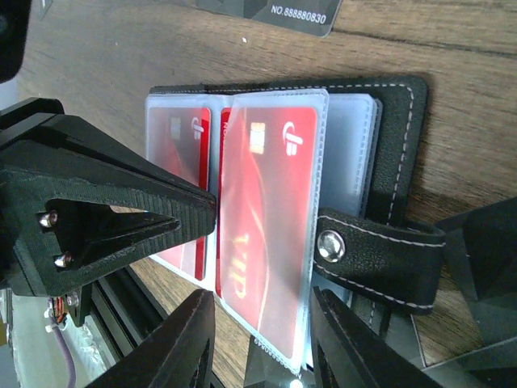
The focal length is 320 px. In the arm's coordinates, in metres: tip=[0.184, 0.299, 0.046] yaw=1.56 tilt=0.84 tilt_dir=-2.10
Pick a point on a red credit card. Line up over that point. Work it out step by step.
Red credit card: pixel (268, 143)
Going straight down, the gripper lands at: (291, 295)
Offset right in the picture ≈ -0.011 m
Offset up in the picture ≈ 0.050 m
Picture right, in the arm's axes = (cos(yaw), sin(yaw)) = (cos(1.56), sin(1.56)) = (0.011, 1.000)
Picture up, in the arm's axes = (-sin(yaw), cos(yaw)) = (-1.000, 0.011)
Move = offset right * picture right + offset up * picture up = -0.011 * (0.011, 1.000) + 0.050 * (-1.000, 0.011) = (-0.050, -0.010) m
Goal = tip + move = (0.184, 0.299) + (-0.050, -0.010) = (0.134, 0.289) m
Length of the move = sqrt((-0.050)^2 + (-0.010)^2) = 0.051 m
Already lined up (within 0.02 m)? 0.051 >= 0.02, so no
